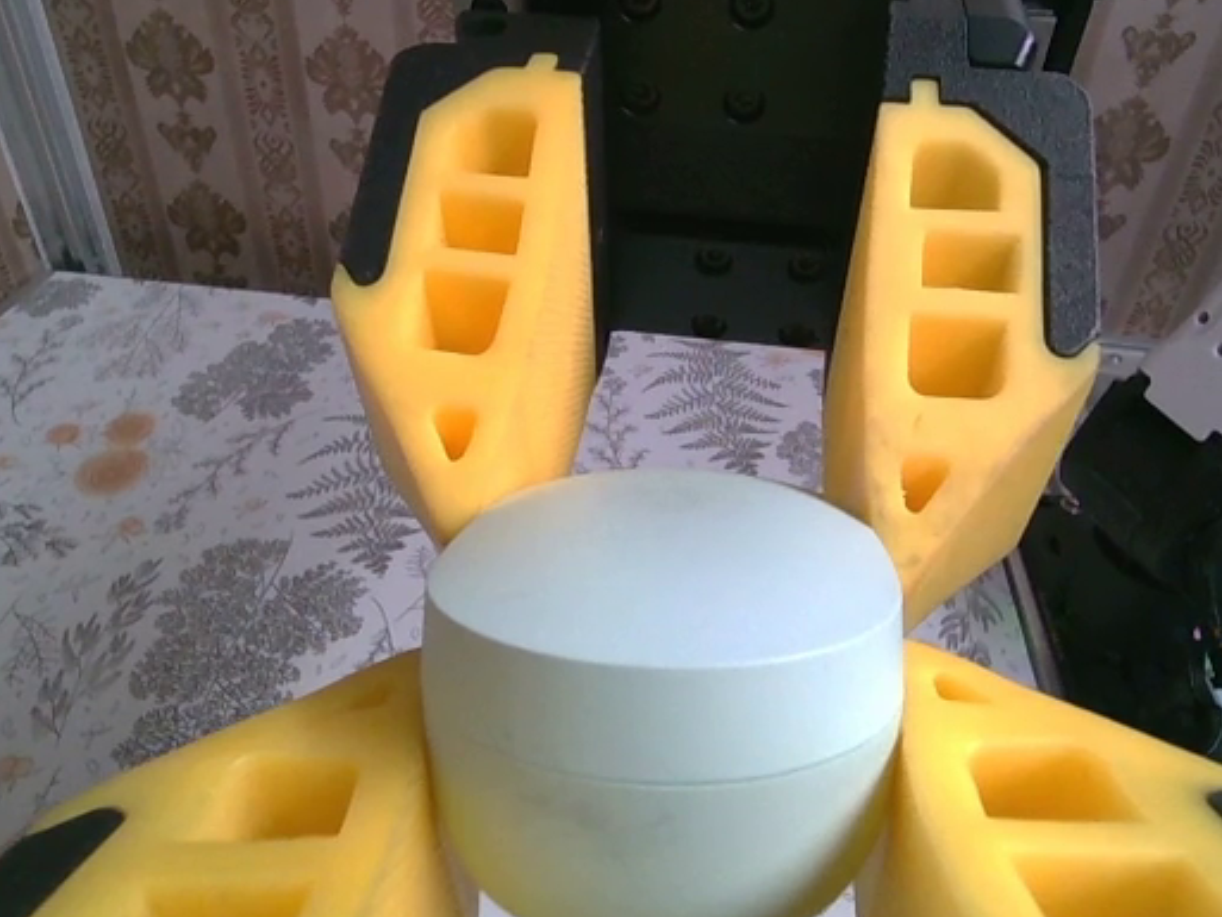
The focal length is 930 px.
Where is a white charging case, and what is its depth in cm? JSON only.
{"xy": [665, 649], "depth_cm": 6.0}
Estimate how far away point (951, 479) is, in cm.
9.4
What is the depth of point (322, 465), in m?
0.570
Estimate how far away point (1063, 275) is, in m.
0.103
